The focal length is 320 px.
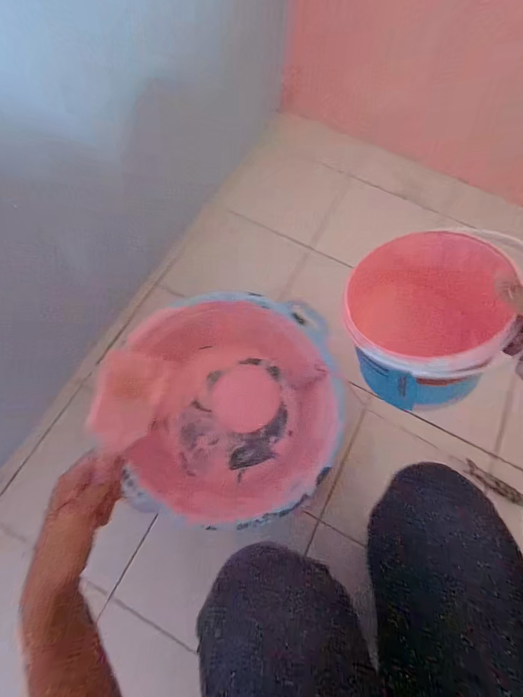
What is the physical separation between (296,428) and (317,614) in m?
0.373

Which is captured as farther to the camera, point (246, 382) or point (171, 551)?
point (246, 382)

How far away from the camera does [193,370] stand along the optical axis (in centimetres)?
71.3

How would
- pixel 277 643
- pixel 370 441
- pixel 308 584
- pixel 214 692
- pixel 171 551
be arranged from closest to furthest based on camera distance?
pixel 214 692 < pixel 277 643 < pixel 308 584 < pixel 171 551 < pixel 370 441

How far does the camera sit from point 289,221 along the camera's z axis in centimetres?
92.5

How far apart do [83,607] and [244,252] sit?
81.2 cm

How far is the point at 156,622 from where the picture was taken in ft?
1.806

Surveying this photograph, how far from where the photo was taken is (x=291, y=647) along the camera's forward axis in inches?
12.74

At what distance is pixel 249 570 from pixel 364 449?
0.413 metres

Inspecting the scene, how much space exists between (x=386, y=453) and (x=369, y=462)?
0.134 feet

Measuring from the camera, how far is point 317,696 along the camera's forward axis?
1.002 ft

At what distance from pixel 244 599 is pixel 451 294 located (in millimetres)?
420

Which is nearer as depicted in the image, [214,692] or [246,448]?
[214,692]

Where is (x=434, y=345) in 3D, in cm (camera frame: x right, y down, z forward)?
(23.1, -0.4, 42.4)

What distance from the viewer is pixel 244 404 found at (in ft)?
2.498

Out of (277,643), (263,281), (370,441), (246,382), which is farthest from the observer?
(263,281)

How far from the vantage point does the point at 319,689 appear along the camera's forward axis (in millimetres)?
308

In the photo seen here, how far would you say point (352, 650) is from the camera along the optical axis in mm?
330

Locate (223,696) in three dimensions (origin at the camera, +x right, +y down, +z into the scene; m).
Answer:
(-0.034, 0.314, 0.287)

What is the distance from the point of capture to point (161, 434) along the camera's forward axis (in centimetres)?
67.8

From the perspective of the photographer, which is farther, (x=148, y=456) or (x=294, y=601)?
(x=148, y=456)

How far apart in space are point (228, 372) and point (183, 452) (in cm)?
20.0

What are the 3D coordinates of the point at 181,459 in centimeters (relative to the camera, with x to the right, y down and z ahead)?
(-17.1, 23.8, 67.8)
